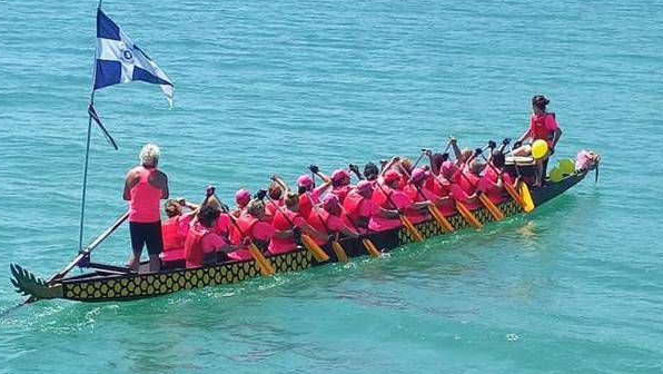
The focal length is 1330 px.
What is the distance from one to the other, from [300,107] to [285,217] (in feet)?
53.6

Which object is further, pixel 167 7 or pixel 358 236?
pixel 167 7

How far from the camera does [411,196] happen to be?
2664 cm

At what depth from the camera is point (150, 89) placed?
4265 centimetres

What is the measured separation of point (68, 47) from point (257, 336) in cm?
2919

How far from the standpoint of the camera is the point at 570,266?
2682 cm

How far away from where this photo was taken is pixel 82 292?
70.6 feet

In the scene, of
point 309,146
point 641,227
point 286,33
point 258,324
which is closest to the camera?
point 258,324

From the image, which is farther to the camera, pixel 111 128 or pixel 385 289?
pixel 111 128

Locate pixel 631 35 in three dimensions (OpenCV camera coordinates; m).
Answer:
(12.05, -6.10, 53.62)

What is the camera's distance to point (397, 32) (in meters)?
52.9

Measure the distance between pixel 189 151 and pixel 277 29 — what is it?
19.4 meters

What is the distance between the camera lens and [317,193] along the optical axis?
25.7 metres

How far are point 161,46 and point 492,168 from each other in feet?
77.8

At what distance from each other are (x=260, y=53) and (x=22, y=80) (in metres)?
9.48

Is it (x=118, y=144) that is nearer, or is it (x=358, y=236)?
(x=358, y=236)

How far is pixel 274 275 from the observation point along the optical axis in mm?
23889

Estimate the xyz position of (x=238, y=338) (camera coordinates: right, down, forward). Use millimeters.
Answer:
(-1506, 2462, 21536)

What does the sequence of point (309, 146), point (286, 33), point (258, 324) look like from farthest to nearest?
point (286, 33), point (309, 146), point (258, 324)

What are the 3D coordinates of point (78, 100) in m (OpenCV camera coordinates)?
(-7.65, -2.61, 40.16)

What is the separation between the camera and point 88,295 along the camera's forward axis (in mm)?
21640

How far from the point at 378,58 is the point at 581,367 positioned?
28.0 meters

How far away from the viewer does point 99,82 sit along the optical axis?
863 inches
